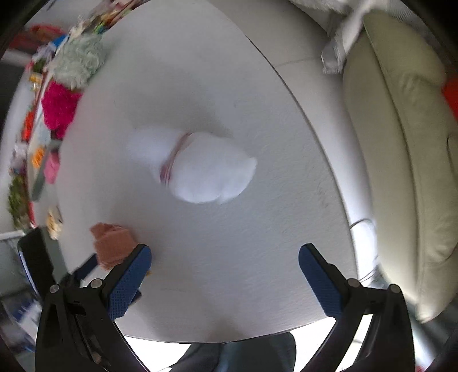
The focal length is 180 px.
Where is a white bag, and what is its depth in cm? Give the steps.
Pixel: (197, 169)
Opposite edges: (182, 201), (197, 132)
Apparent size = sqrt((197 - 182)^2 + (201 - 132)^2) = 71 px
Actual size ≈ 8.5 cm
Depth = focal length * actual size / apparent size = 180 * 8.5 / 71 = 21.5 cm
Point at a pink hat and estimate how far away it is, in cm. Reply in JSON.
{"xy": [113, 245], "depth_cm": 16.6}
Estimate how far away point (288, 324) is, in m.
0.168
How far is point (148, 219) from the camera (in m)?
0.222
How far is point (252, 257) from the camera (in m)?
0.184
